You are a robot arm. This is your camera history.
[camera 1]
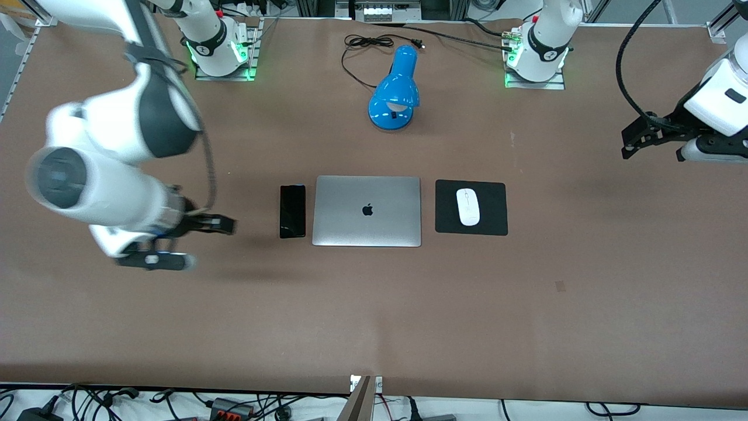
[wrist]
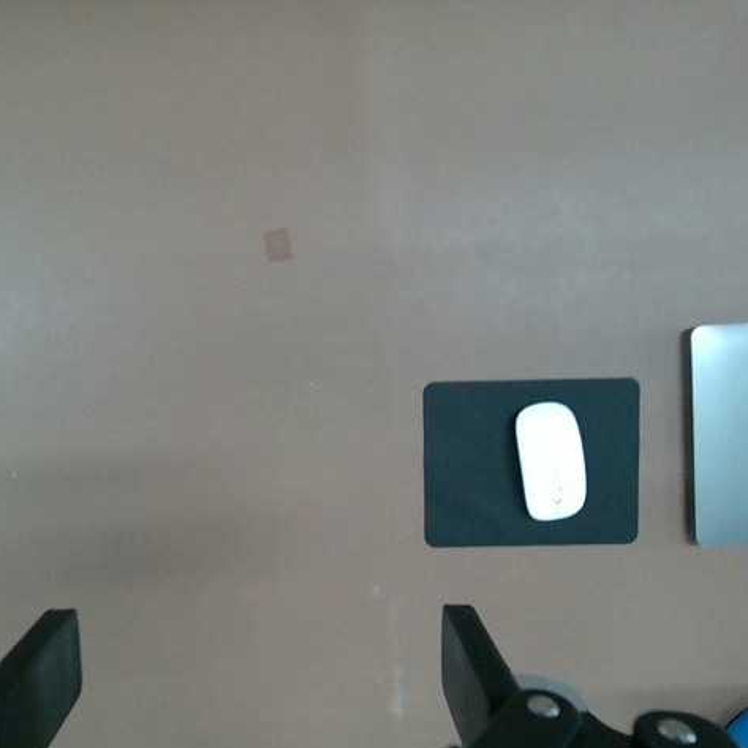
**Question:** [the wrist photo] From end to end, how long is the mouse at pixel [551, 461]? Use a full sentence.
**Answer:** At full length, the mouse at pixel [551, 461] measures close to 4.4 inches.

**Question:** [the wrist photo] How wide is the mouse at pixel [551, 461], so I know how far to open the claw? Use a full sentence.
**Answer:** The mouse at pixel [551, 461] has a width of 2.4 inches.

